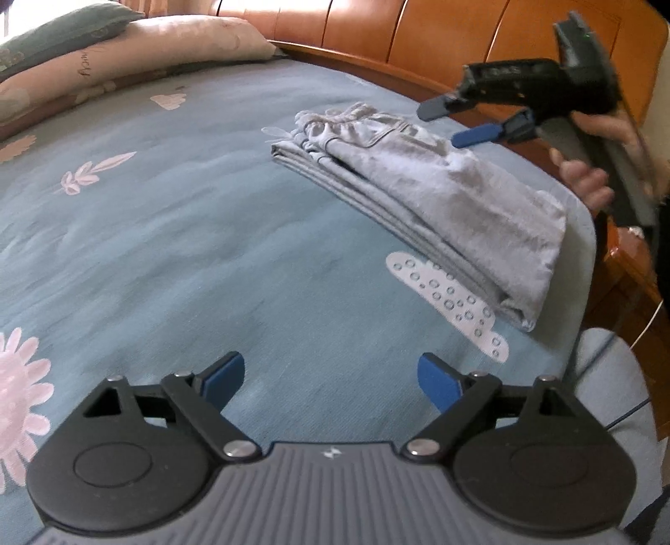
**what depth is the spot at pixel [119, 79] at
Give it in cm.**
approx. 54.4 cm

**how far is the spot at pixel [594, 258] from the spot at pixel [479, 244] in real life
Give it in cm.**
approx. 27.8 cm

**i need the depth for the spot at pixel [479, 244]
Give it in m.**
approx. 0.254 m

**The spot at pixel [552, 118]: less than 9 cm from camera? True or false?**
false

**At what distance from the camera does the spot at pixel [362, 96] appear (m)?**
approx. 0.598 m

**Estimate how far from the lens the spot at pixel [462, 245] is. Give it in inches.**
approx. 9.8 in

